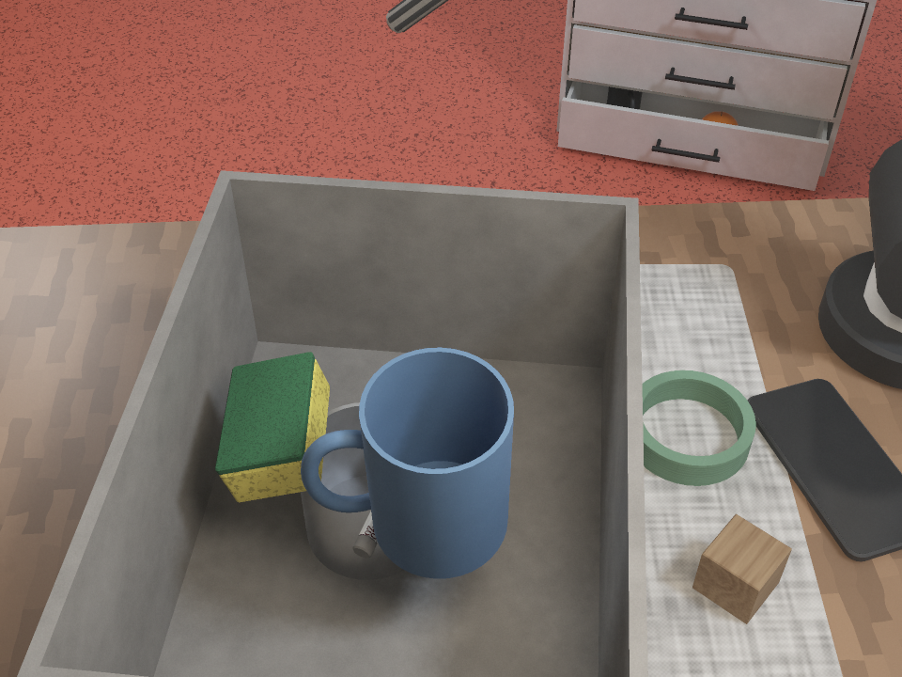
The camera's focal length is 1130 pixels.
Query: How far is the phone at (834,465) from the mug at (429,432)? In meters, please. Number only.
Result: 0.332
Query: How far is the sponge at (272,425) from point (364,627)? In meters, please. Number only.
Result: 0.150
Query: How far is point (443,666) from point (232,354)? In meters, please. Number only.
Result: 0.285
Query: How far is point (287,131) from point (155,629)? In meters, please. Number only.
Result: 1.801
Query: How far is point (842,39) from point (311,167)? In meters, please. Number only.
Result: 1.051
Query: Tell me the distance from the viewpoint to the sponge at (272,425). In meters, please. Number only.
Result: 0.712
